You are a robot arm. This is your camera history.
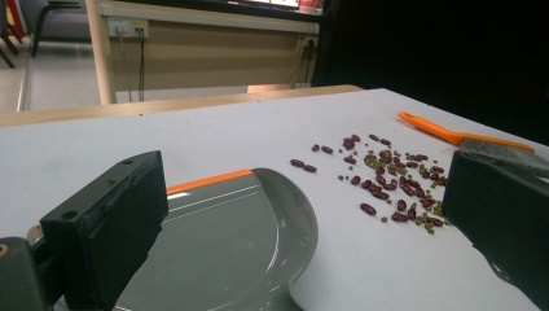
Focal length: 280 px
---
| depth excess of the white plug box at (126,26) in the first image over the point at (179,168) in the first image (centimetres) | 102.0 |
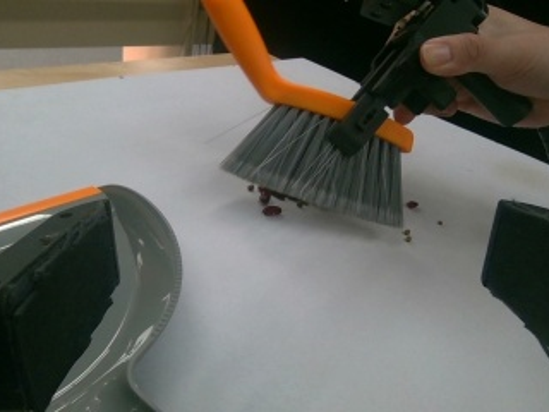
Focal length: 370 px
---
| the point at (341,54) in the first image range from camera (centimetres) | 150.1 |
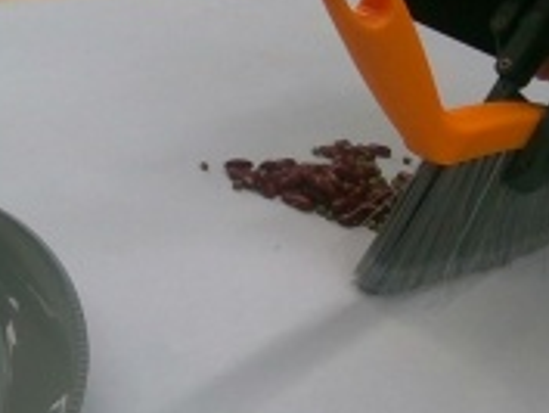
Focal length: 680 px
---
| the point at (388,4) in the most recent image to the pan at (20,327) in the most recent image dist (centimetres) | 15.7 |
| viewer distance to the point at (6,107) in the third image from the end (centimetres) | 183.4 |
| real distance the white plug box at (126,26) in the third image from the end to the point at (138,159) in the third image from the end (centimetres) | 151.5 |
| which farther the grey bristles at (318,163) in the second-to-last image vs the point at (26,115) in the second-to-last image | point at (26,115) in the second-to-last image |
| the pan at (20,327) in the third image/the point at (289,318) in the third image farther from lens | point at (289,318) in the third image |
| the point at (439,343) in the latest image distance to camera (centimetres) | 27.4 |
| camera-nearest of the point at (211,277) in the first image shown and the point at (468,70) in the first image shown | point at (211,277) in the first image shown |
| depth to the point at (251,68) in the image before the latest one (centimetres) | 25.4 |
